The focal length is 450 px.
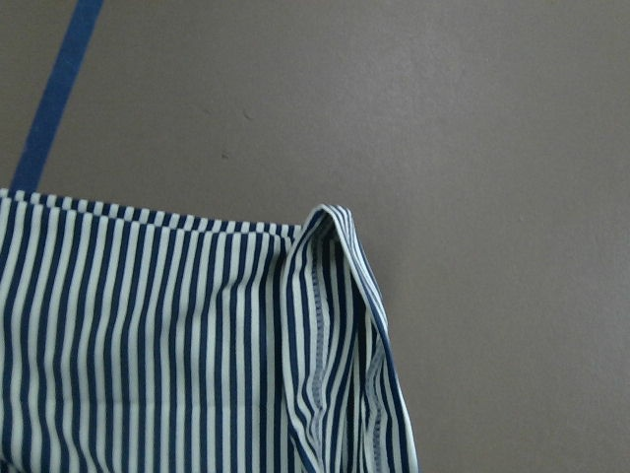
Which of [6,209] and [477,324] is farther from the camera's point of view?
[477,324]

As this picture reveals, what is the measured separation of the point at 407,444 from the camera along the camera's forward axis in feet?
0.637

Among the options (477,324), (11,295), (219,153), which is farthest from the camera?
(477,324)

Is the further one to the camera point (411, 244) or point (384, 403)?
point (411, 244)

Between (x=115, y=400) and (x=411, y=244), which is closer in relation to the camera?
(x=115, y=400)

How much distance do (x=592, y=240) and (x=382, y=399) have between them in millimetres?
146

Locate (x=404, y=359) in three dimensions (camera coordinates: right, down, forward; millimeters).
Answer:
(42, 59, 217)

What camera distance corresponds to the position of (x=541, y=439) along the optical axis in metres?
0.228

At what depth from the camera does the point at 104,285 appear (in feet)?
0.607

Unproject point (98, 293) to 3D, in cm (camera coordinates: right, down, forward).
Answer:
(-8.8, 2.3, 18.4)

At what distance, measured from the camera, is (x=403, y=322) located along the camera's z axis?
0.716ft

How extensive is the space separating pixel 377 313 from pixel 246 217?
0.073 meters

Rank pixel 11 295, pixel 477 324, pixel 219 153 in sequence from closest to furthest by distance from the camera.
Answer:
pixel 11 295 < pixel 219 153 < pixel 477 324

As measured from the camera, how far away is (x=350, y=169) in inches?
8.61

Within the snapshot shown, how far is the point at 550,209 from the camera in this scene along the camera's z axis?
241mm

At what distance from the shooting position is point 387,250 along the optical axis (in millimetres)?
219

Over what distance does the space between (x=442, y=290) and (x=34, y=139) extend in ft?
0.639

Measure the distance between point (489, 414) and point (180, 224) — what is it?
17.4 centimetres

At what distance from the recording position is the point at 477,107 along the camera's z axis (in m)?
0.236

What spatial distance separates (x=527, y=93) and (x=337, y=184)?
0.118 m

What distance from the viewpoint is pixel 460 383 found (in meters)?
0.222

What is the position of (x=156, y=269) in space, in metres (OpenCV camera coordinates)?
(-0.067, 0.014, 0.191)

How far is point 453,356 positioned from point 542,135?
127 millimetres
